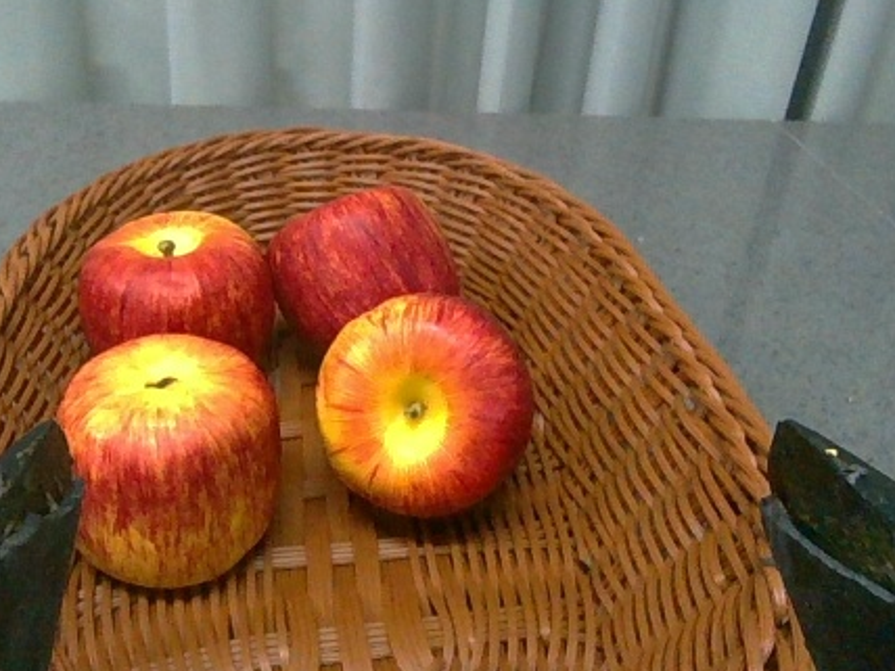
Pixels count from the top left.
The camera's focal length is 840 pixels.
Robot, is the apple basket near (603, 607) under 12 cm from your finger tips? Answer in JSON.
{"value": false}
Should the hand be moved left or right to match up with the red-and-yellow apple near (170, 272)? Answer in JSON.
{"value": "left"}
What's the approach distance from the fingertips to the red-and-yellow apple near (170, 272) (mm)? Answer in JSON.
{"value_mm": 170}
